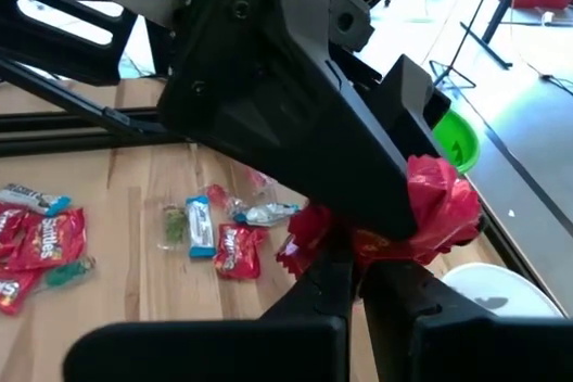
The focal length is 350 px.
the red candy at (238, 266) span across (centimeters) ... 4.8
dist the red candy at (238, 266) to the red wrapper at (52, 245) (centimeters) ... 22.0
the red candy at (238, 266) major axis length (centimeters) ... 7.0
range to the red candy at (238, 266) (centimeters) ... 44.0
camera-to-red wrapper at (52, 245) distance (centimeters) ... 41.7
